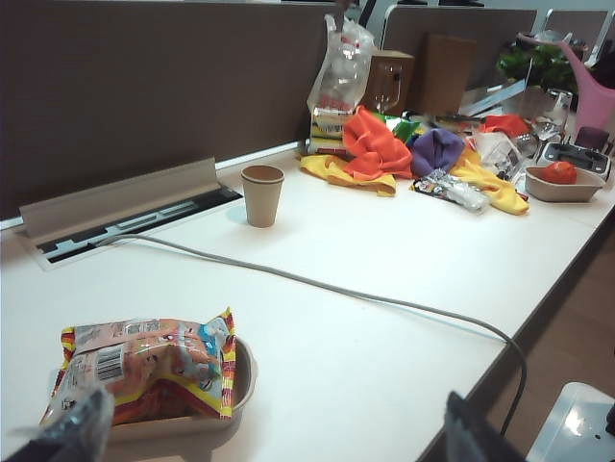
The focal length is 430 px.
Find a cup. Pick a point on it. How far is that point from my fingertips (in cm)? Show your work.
Where the fingertips would meet: at (273, 407), depth ≈ 9.5 cm
Cup: at (261, 180), depth ≈ 81.1 cm
Forward = object depth - fingertip depth = 81.1 - 9.5 = 71.6 cm
Right of the fingertips ≈ -9.1 cm
Down from the fingertips ≈ -13.4 cm
Total distance = √(forward² + right² + down²) = √(71.6² + (-9.1)² + (-13.4)²) = 73.4 cm
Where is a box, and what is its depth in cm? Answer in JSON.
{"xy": [382, 57], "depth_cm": 111.5}
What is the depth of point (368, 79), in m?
1.13
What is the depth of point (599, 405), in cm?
55.0
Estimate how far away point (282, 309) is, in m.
0.63
